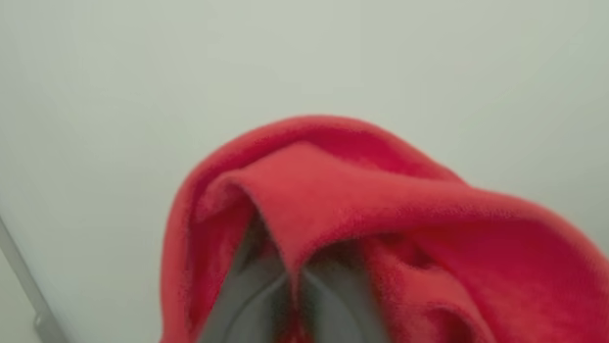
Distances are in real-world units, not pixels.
- dist the spot at (554, 67) to the spot at (147, 273): 0.700 m
- depth to the spot at (446, 46): 0.627 m
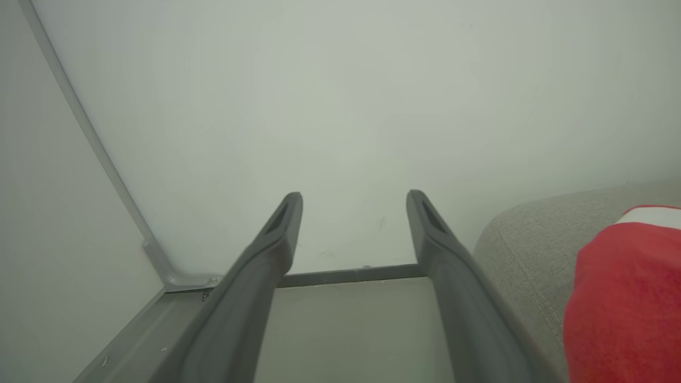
- dist the spot at (379, 250) to the spot at (177, 295): 0.733 m
- depth to the spot at (579, 141): 0.536 m
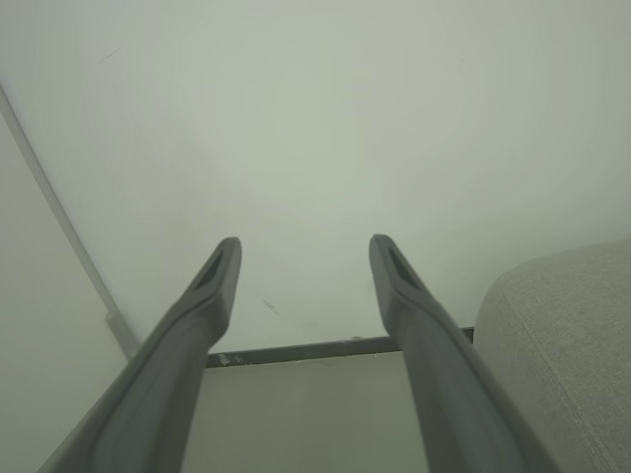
- dist the spot at (461, 307) to the spot at (265, 119): 0.591 m
- depth to the spot at (265, 119): 0.657 m
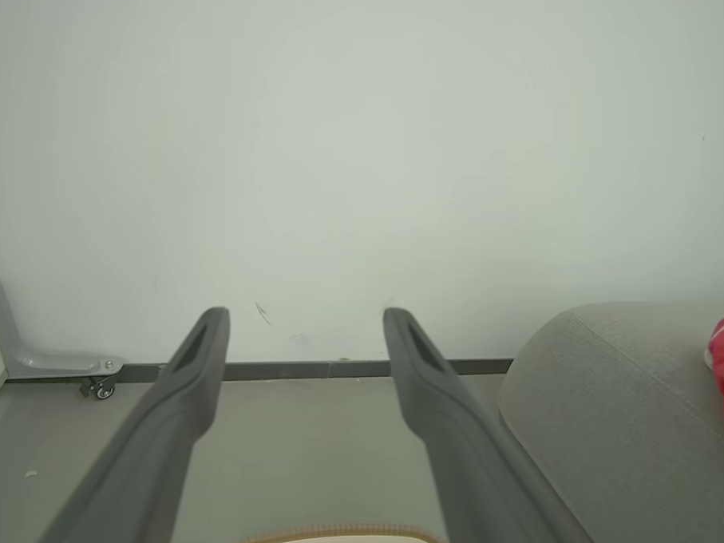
- dist the spot at (8, 73) to the spot at (381, 265): 0.684 m
- depth to the spot at (8, 73): 0.503 m
